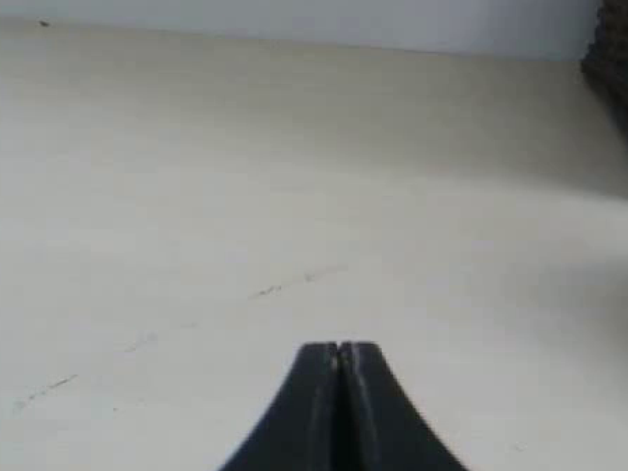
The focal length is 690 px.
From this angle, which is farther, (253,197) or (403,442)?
(253,197)

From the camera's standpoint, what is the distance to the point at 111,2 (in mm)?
634

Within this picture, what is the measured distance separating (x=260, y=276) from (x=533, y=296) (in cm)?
15.4

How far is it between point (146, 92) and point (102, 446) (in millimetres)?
327

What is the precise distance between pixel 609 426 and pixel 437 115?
0.30 m

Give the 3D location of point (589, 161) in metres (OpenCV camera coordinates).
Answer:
(0.208, -0.056, 0.514)

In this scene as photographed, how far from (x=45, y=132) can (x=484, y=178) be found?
31.1 centimetres

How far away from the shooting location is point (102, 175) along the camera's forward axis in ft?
1.49

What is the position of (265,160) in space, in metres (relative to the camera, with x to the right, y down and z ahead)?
(-0.034, -0.053, 0.484)

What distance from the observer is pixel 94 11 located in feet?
2.10

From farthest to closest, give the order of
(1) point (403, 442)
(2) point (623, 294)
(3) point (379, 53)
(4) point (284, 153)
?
(3) point (379, 53) > (4) point (284, 153) > (2) point (623, 294) > (1) point (403, 442)

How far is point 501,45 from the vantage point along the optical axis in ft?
2.16

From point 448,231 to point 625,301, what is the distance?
109mm

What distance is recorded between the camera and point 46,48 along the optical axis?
599 mm

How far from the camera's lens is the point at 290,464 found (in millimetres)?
79

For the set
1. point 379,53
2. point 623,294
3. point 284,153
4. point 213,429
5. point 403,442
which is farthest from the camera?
point 379,53

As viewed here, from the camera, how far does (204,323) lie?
35.5 cm

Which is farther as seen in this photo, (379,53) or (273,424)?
(379,53)

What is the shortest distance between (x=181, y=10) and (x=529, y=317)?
1.438 feet

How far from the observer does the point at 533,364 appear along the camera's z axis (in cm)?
34.7

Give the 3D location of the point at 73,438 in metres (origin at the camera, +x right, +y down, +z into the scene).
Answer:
(-0.101, 0.085, 0.299)

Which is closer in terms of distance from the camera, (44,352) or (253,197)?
(44,352)

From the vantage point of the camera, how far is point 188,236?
1.341ft
